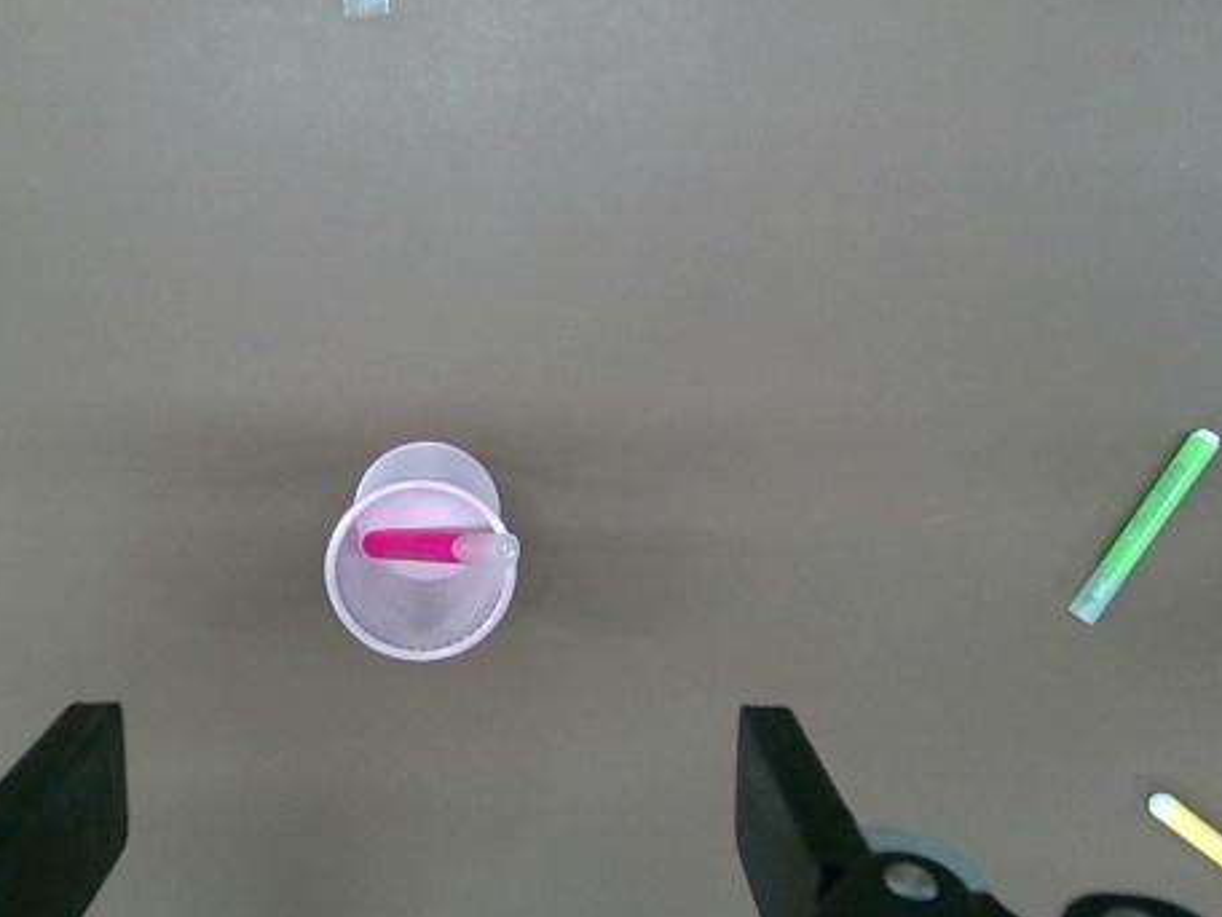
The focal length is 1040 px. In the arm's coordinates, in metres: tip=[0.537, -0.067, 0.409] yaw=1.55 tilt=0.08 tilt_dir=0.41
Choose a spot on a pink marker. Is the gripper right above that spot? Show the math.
Pink marker: pixel (395, 542)
Going straight down, the gripper lands at: (457, 326)
Error right in the picture ≈ -0.035 m
Error up in the picture ≈ -0.109 m
Picture right, in the arm's axes = (cos(yaw), sin(yaw)) = (cos(1.55), sin(1.55)) = (0.021, 1.000)
Picture up, in the arm's axes = (-sin(yaw), cos(yaw)) = (-1.000, 0.021)
Move = error right * picture right + error up * picture up = -0.035 * (0.021, 1.000) + (-0.109) * (-1.000, 0.021) = (0.108, -0.037) m
New position = tip + move = (0.537, -0.067) + (0.108, -0.037) = (0.645, -0.104) m
Distance to move = sqrt(0.108^2 + (-0.037)^2) = 0.114 m
Lined up (within 0.02 m)? 0.114 >= 0.02, so no
